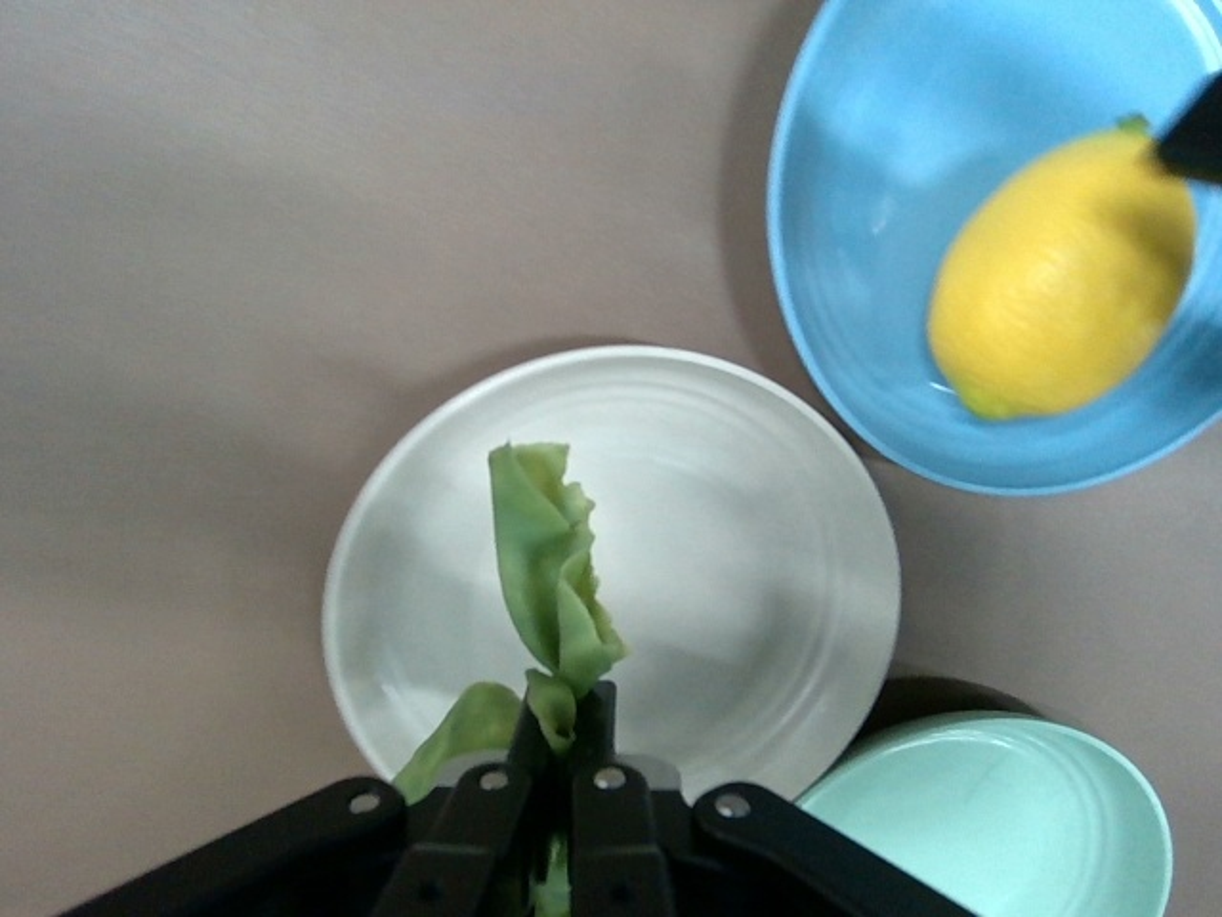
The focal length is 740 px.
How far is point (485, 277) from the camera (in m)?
0.243
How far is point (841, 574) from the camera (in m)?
0.266
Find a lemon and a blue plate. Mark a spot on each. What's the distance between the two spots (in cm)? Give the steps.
Lemon: at (1062, 277), depth ≈ 20.3 cm
Blue plate: at (919, 104), depth ≈ 23.5 cm
Difference in the image plane ≈ 6.9 cm
Depth difference = 23.5 − 20.3 = 3.2 cm
Distance = √(difference in the image plane² + depth difference²) = √(6.9² + 3.2²) = 7.6 cm
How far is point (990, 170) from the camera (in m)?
0.242
